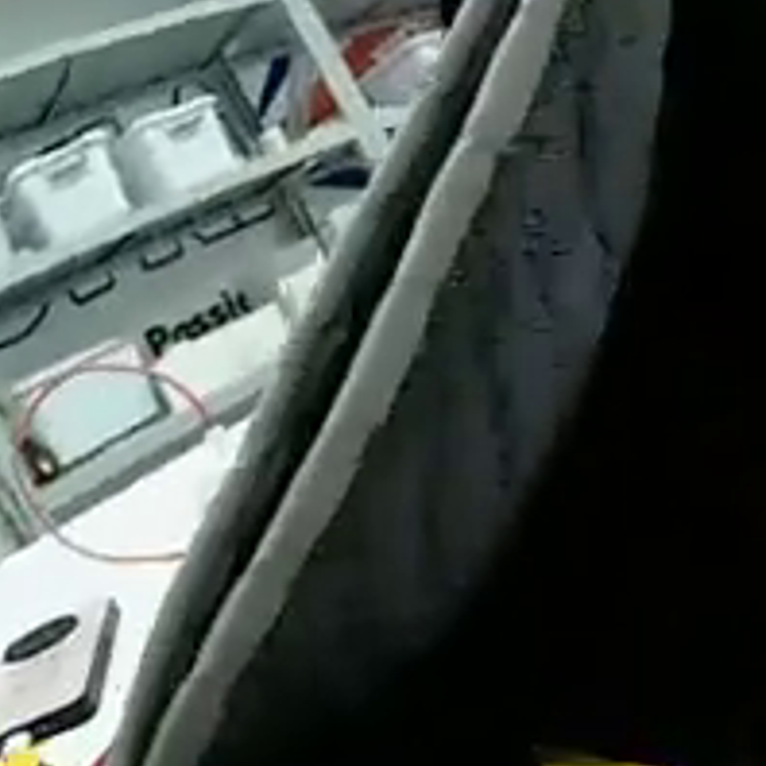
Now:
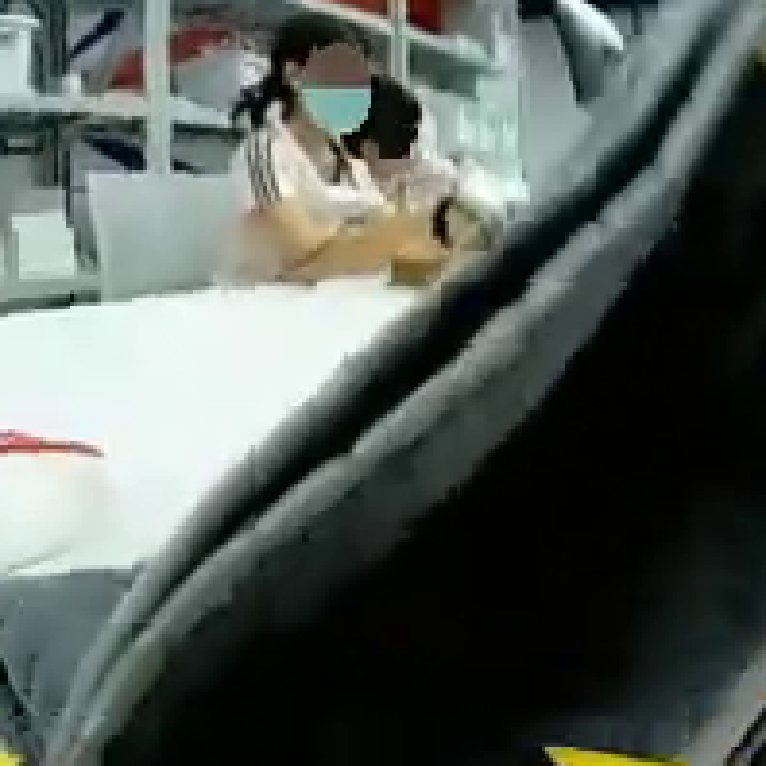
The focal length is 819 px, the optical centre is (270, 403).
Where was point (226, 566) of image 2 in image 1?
moved
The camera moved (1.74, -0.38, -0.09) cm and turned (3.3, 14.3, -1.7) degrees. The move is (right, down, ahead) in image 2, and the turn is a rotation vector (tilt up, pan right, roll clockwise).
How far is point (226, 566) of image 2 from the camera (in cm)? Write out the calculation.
Same point in image 1: it moved, so can't triangulate
Depth: about 9.9 cm
